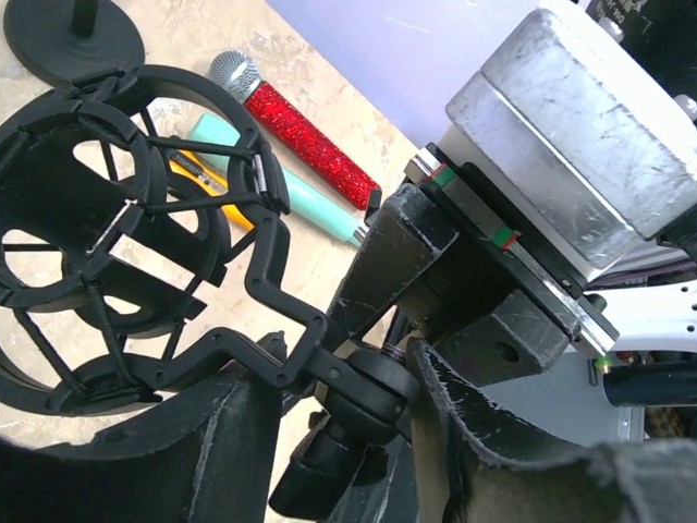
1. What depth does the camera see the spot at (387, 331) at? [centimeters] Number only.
56.8
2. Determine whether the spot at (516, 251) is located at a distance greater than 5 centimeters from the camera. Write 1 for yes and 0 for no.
1
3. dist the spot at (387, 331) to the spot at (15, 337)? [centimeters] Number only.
36.4
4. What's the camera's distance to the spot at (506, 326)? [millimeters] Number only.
122
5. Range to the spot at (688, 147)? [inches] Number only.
2.7
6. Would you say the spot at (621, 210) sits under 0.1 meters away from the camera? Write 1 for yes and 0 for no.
1
